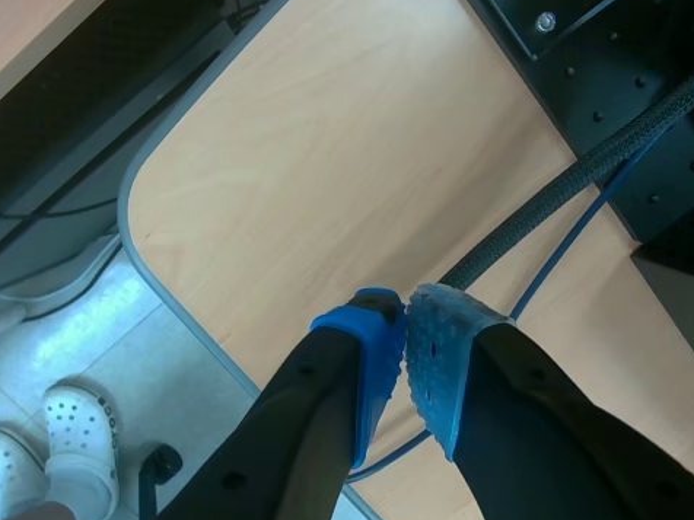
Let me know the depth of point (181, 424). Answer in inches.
43.8 inches
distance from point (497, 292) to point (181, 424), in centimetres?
91.6 centimetres
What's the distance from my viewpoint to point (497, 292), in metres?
0.355 metres
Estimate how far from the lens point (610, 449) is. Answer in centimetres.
7.0 centimetres
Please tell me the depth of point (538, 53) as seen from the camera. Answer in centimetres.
31.9 centimetres
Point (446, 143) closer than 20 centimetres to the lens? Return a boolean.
false
